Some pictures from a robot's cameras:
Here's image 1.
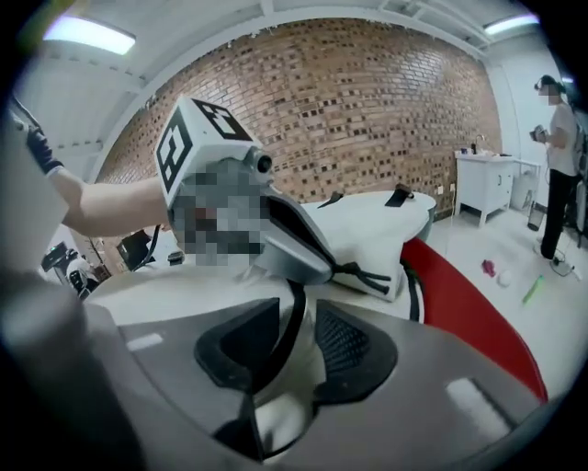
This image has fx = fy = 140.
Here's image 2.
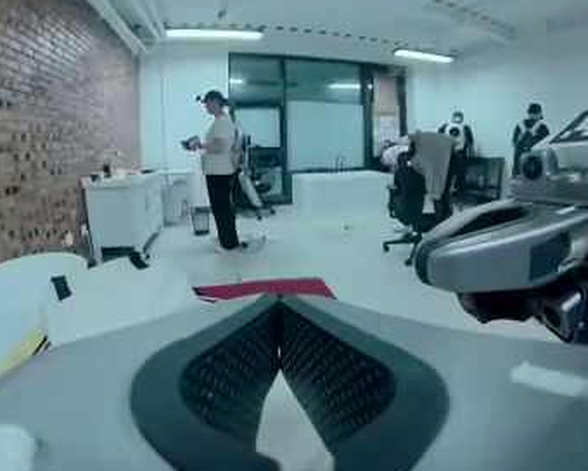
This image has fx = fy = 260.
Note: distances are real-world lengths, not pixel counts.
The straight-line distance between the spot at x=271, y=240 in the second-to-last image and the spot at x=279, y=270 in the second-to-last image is 2.6 cm.
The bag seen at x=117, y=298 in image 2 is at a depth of 39.7 cm.
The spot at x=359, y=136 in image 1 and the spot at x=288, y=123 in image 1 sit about 61.1 cm from each other.
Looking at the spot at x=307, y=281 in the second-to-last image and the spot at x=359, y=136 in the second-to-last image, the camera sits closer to the spot at x=307, y=281 in the second-to-last image.
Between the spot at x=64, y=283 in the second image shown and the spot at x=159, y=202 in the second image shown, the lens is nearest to the spot at x=64, y=283 in the second image shown.
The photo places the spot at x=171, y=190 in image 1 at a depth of 7.9 cm.
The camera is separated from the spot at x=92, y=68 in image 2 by 165.5 cm.
